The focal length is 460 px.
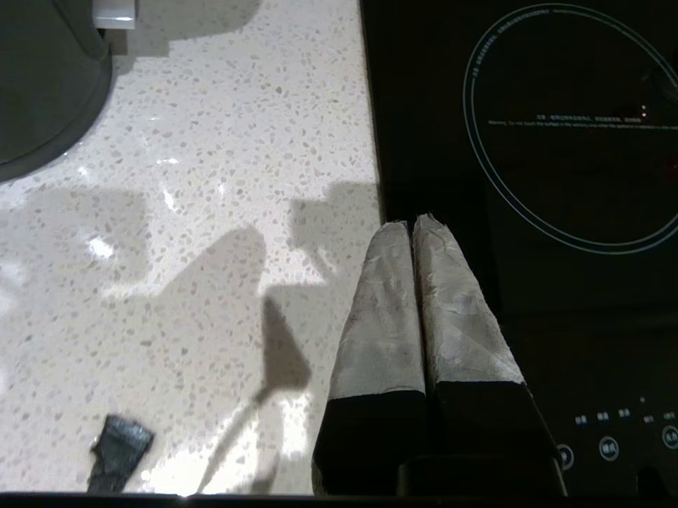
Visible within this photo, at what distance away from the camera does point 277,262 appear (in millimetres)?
272

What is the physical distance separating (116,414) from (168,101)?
0.180 metres

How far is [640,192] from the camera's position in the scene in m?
0.327

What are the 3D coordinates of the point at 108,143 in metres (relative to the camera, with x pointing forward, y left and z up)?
(0.274, 0.132, 0.064)

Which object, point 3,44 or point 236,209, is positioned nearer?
point 3,44

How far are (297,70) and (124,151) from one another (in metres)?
0.118

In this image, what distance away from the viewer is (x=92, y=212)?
26.3 centimetres

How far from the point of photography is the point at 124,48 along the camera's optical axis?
0.950 feet

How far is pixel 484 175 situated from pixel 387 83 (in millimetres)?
91

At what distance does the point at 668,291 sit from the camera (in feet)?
1.019

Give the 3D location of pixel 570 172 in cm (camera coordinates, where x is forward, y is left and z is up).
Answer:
(32.0, -16.7, 5.9)

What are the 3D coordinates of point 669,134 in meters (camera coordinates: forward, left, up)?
(0.346, -0.262, 0.095)

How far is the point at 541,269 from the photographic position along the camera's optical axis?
11.69 inches

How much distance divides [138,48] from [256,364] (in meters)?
0.206

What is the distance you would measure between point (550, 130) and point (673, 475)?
0.245 m

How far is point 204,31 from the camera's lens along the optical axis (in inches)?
11.87

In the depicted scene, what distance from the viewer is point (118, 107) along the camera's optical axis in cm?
28.0

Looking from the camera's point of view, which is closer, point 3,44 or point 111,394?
point 3,44

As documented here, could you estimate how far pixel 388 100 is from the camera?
0.309 metres

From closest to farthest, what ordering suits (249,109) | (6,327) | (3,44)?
(3,44), (6,327), (249,109)

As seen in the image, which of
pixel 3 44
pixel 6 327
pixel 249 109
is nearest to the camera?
pixel 3 44
